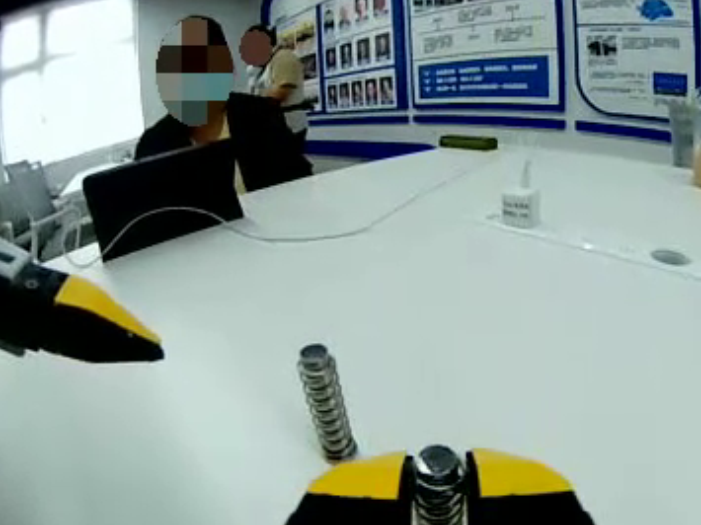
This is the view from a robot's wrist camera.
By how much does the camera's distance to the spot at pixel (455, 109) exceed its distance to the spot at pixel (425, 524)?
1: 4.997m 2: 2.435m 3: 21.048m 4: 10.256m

2: 2.435m

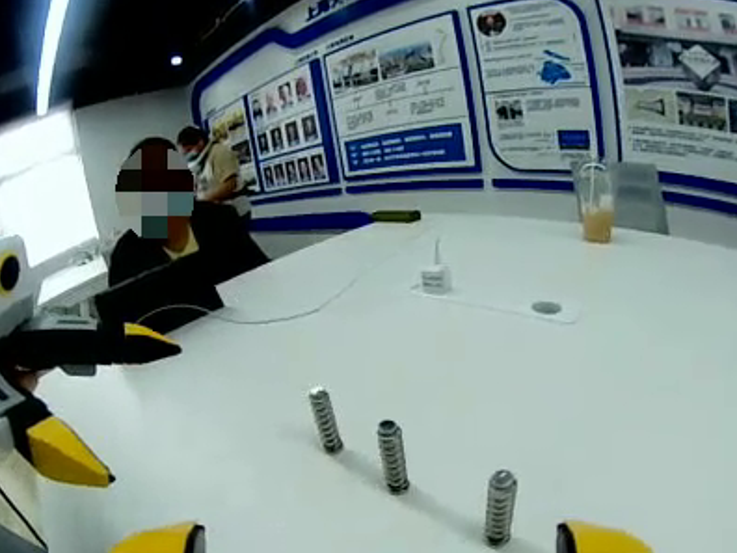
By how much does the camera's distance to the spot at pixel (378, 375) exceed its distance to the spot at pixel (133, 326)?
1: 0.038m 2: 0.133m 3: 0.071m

2: 0.133m

